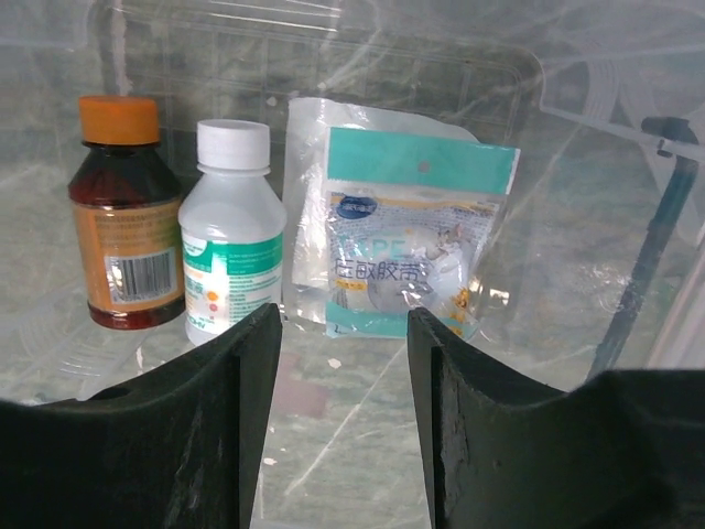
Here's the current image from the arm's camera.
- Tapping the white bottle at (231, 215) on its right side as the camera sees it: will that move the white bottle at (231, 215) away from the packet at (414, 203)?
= yes
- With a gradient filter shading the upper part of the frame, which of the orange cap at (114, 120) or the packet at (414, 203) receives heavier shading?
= the orange cap
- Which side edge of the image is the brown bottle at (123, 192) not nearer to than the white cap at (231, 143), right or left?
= right
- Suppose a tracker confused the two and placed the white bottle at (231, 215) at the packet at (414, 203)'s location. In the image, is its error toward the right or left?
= right
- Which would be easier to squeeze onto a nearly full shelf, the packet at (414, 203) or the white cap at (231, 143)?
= the white cap
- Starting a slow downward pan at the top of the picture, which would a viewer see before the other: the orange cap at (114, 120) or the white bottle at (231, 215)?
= the orange cap
